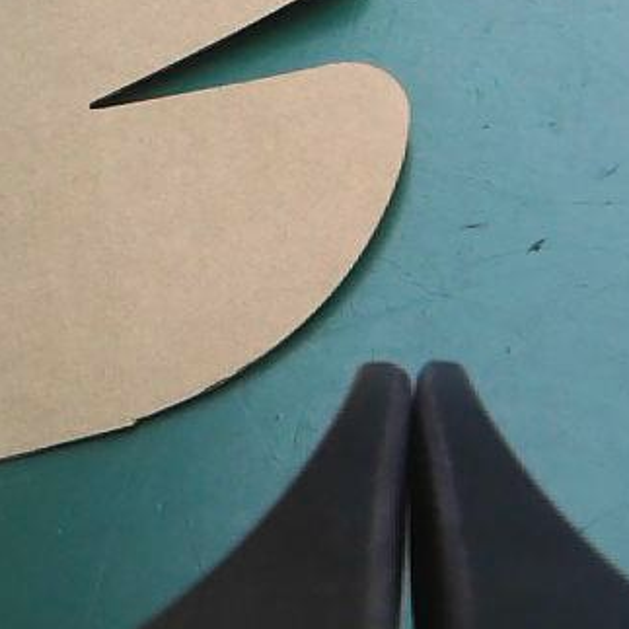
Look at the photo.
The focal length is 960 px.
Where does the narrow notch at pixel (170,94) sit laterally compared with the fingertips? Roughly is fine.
left: 7 cm

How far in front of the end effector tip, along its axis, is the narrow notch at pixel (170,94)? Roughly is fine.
19 cm

